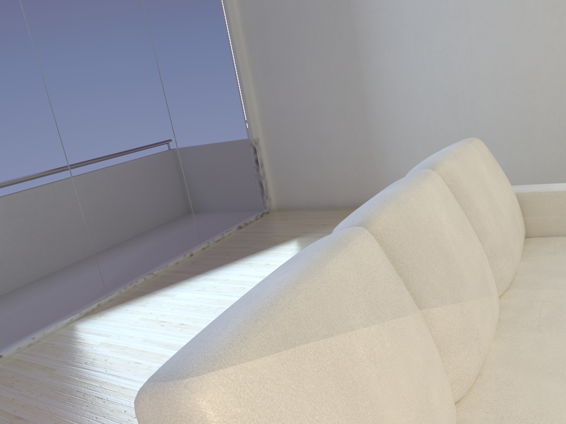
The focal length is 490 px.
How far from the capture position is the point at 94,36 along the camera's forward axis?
3.37m

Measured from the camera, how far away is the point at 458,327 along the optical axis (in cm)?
121

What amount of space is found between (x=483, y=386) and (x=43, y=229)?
107 inches

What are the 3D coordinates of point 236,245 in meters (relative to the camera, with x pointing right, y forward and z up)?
(-0.39, 4.11, -0.29)

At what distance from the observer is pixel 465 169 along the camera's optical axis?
1711 millimetres

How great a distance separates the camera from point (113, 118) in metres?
3.49

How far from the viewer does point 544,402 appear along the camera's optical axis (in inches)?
44.3

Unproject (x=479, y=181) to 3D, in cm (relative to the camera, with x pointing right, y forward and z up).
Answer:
(70, 175, 11)

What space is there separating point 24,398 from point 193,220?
2.04 m

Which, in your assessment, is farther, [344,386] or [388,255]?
[388,255]

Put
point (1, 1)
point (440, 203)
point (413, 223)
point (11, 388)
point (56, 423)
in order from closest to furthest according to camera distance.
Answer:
point (413, 223)
point (440, 203)
point (56, 423)
point (11, 388)
point (1, 1)

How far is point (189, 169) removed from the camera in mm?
4118

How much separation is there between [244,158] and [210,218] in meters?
0.76

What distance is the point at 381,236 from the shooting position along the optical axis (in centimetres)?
116

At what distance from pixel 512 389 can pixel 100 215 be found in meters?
2.87

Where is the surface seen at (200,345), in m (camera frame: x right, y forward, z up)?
(-0.12, 0.73, -0.20)

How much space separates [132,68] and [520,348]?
10.6ft

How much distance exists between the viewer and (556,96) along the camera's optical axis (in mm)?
3493

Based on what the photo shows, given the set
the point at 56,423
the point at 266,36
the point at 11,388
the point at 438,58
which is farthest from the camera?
the point at 266,36

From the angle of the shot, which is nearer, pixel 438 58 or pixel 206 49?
pixel 438 58

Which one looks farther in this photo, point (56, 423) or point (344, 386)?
point (56, 423)

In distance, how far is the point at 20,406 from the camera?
2274mm

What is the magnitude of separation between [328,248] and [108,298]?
278cm
